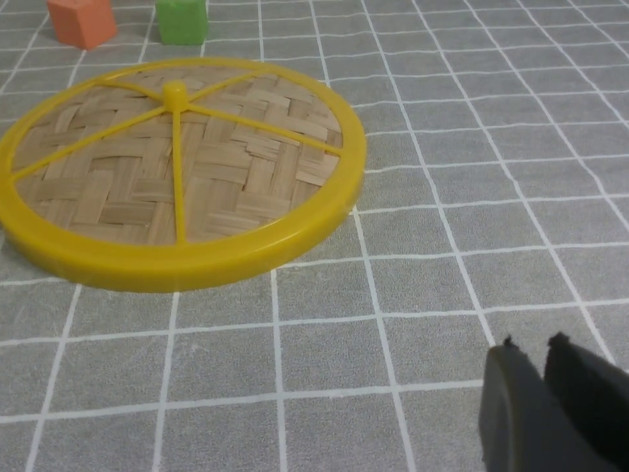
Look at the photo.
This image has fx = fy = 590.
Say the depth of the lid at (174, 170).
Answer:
The lid at (174, 170) sits 320mm from the camera.
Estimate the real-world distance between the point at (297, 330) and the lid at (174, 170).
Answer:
The vector from the point at (297, 330) to the lid at (174, 170) has a length of 113mm.
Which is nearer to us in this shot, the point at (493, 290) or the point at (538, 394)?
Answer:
Between the point at (493, 290) and the point at (538, 394), the one more in the foreground is the point at (538, 394).
